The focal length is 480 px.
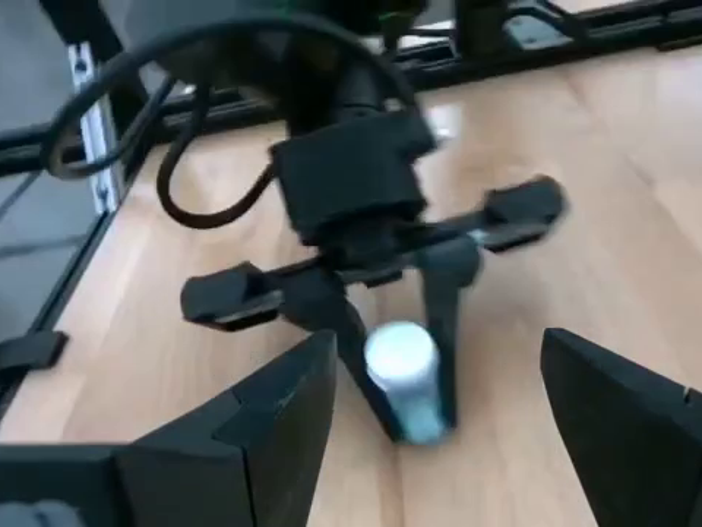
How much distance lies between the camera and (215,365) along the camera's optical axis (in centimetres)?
28.5

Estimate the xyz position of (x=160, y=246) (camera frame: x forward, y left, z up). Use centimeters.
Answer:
(38.4, 14.8, 1.3)

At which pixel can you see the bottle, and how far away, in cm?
(405, 372), 18.2 cm

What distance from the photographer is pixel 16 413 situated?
29.5cm

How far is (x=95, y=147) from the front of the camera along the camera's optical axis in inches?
17.57

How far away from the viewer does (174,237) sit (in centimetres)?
38.9

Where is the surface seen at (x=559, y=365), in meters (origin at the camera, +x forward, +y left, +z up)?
(0.093, -0.042, -0.021)

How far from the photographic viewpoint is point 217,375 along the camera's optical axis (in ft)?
0.917

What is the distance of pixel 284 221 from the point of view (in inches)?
14.54

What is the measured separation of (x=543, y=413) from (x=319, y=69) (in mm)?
189

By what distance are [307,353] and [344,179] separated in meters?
0.105

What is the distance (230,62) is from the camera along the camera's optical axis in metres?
0.196

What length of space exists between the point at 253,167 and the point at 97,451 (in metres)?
0.421

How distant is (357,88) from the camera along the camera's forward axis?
22.2 centimetres

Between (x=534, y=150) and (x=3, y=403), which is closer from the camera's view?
(x=3, y=403)

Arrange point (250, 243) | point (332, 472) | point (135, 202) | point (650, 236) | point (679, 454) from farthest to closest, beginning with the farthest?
point (135, 202), point (250, 243), point (650, 236), point (332, 472), point (679, 454)

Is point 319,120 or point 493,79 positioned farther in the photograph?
point 493,79
